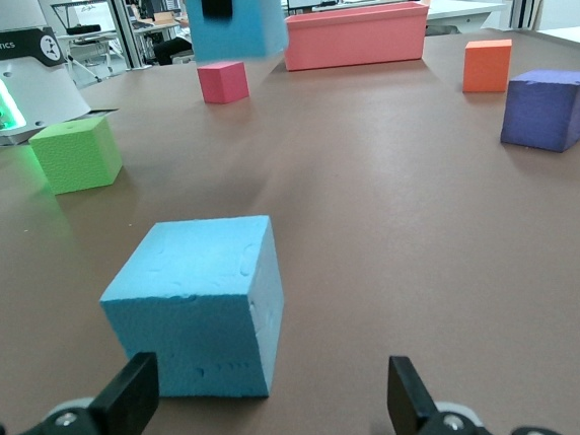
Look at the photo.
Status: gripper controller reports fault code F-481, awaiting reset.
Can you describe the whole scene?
Several colored blocks, including blue, green, pink, orange and purple ones, are spread over a brown tabletop. A long pink bin sits toward the back, and a white machine with a green light stands at the left. Dark gripper fingers show at the bottom, and desks are visible in the background.
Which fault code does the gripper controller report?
F-481
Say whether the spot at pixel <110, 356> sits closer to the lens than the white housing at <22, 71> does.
Yep
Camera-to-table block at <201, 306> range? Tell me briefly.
Somewhere near 5.9 inches.
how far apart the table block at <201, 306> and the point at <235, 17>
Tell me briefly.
Close to 10.4 inches.
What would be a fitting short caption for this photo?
Colorful blocks on a brown tabletop
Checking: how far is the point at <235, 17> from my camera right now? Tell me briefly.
Roughly 12.7 inches.
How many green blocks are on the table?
One
